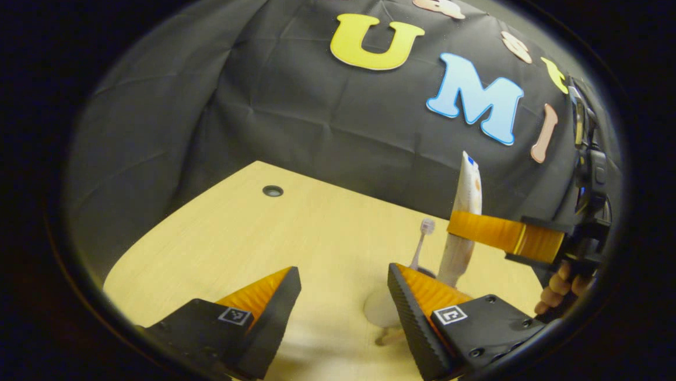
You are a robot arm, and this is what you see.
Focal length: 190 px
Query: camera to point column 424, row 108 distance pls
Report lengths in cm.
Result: Around 54.9 cm
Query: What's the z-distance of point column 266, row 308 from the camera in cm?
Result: Around 8.3 cm
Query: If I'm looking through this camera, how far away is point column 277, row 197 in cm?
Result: Around 44.7 cm
